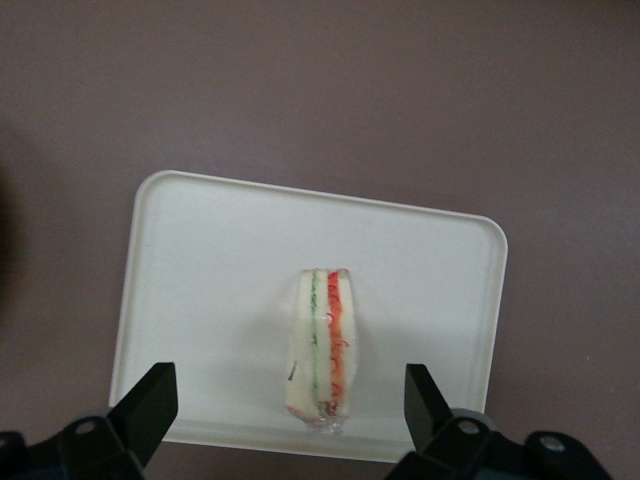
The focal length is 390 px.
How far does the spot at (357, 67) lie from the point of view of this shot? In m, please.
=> around 0.402m
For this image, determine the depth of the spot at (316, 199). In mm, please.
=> around 399mm
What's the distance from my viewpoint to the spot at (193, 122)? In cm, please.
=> around 39.0cm
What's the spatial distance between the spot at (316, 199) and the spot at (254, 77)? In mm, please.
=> around 139mm
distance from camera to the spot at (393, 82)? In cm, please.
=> around 40.5cm
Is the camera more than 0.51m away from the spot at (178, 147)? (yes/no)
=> no
